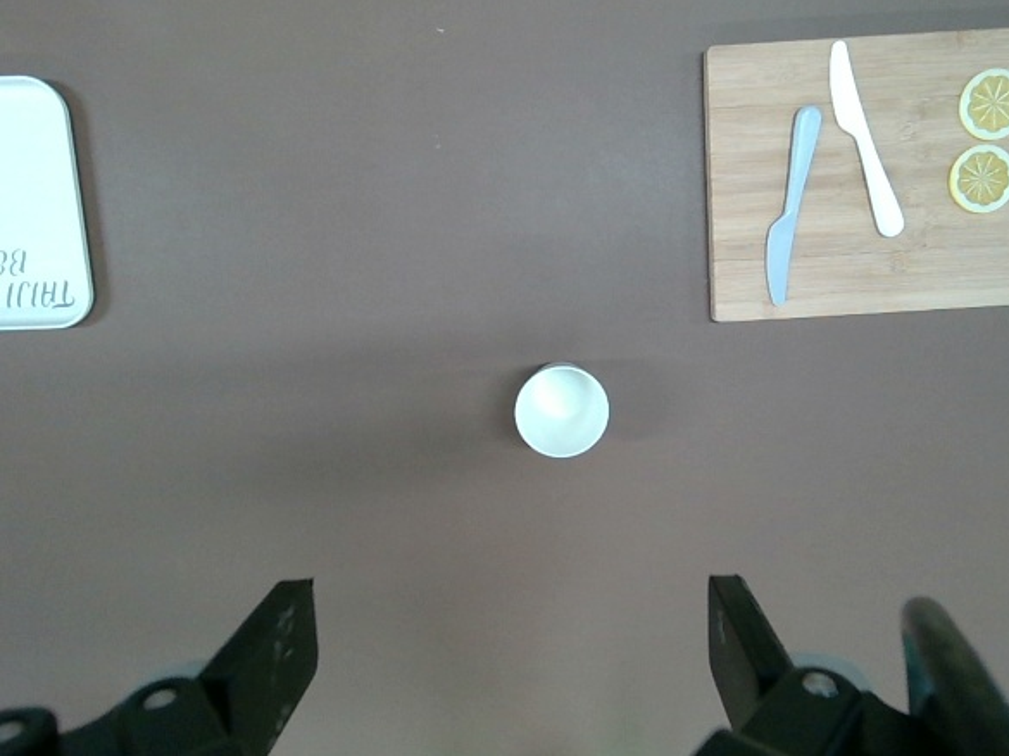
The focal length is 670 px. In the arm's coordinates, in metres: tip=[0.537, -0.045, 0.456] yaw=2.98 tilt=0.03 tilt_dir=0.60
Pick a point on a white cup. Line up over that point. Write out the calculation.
White cup: at (561, 411)
Spot straight below the gripper: (550, 341)
Error right in the picture ≈ 0.010 m
Error up in the picture ≈ -0.061 m
Picture right, in the arm's axes = (cos(yaw), sin(yaw)) = (cos(2.98), sin(2.98)) = (-0.987, 0.161)
Picture up, in the arm's axes = (-sin(yaw), cos(yaw)) = (-0.161, -0.987)
Move = error right × picture right + error up × picture up = 0.010 × (-0.987, 0.161) + (-0.061) × (-0.161, -0.987) = (0.000, 0.062) m
Goal = tip + move = (0.537, -0.045) + (0.000, 0.062) = (0.537, 0.017) m
Distance to move = √(0.000² + 0.062²) = 0.062 m
Already lined up (within 0.02 m)? 0.062 ≥ 0.02, so no
